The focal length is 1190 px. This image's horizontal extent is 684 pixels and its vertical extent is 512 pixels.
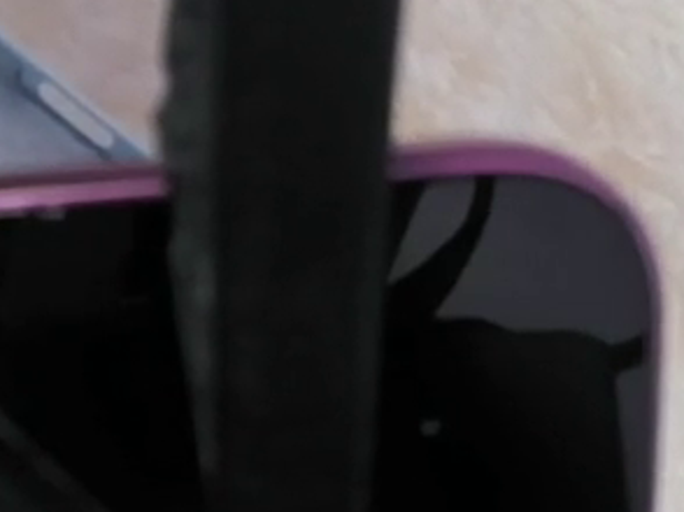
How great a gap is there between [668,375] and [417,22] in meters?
0.113

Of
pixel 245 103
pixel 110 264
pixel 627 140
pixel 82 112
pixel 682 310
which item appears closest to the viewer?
pixel 245 103

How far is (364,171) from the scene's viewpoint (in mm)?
62

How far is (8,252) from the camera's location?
84 millimetres

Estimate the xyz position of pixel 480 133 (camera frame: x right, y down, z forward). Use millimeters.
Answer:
(36, -31, 306)

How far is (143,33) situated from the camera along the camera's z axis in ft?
0.888

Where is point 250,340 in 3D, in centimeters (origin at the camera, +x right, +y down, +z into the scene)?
(-0.5, 0.5, 6.6)

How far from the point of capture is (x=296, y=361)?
0.221 feet

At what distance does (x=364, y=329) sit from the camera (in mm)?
68

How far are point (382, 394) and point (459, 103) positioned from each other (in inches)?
8.94

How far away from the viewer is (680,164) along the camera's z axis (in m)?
0.341

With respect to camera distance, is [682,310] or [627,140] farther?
[627,140]

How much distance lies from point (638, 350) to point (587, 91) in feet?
0.840

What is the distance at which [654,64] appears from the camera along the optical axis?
1.180 feet

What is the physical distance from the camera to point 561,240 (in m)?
0.089

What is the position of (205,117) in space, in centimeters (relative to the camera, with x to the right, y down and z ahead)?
(-0.7, -0.7, 5.9)

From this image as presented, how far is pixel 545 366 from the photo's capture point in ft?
0.299

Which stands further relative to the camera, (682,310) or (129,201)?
(682,310)

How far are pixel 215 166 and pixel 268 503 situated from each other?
0.023 m

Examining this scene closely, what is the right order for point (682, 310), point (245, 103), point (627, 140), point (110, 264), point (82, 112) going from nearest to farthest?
point (245, 103) < point (110, 264) < point (82, 112) < point (682, 310) < point (627, 140)

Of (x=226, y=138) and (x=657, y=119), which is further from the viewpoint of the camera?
(x=657, y=119)
